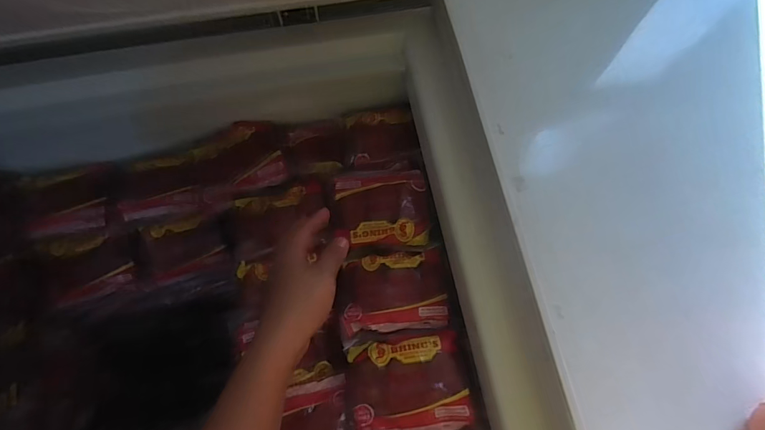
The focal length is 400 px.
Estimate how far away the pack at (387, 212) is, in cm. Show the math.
Edges: (330, 208), (431, 208)
Actual size ≈ 12.8 cm
Apparent size = 431 − 330 = 101 px
Distance = focal length × actual size ÷ apparent size = 400 × 12.8 ÷ 101 = 50.7 cm
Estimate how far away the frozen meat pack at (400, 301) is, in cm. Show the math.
Edges: (337, 305), (447, 286)
Actual size ≈ 13.0 cm
Apparent size = √((447 − 337)² + (305 − 286)²) = 112 px
Distance = focal length × actual size ÷ apparent size = 400 × 13.0 ÷ 112 = 46.4 cm
